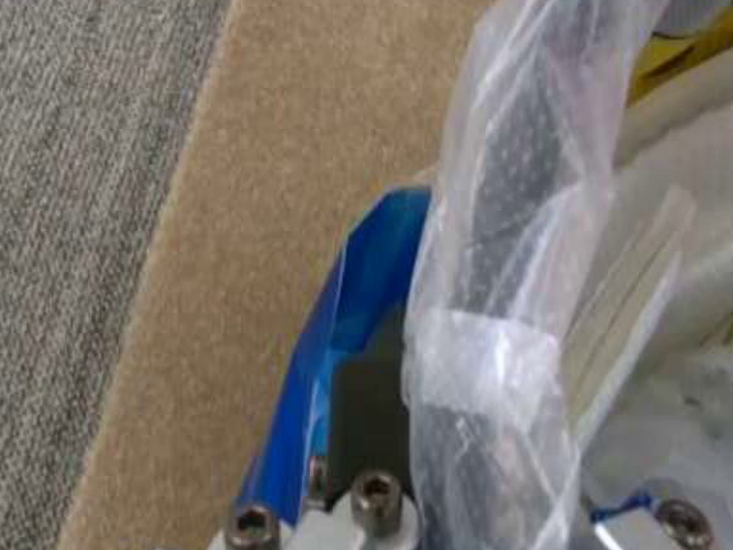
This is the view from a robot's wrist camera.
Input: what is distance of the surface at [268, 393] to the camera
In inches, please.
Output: 14.6in
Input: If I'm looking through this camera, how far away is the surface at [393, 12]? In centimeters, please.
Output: 47.9cm
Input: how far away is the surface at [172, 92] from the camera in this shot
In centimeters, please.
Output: 42.1cm
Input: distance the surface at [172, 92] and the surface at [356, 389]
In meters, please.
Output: 0.343m
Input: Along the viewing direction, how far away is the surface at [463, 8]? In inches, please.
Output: 19.5in
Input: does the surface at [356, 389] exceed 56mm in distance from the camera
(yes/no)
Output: yes
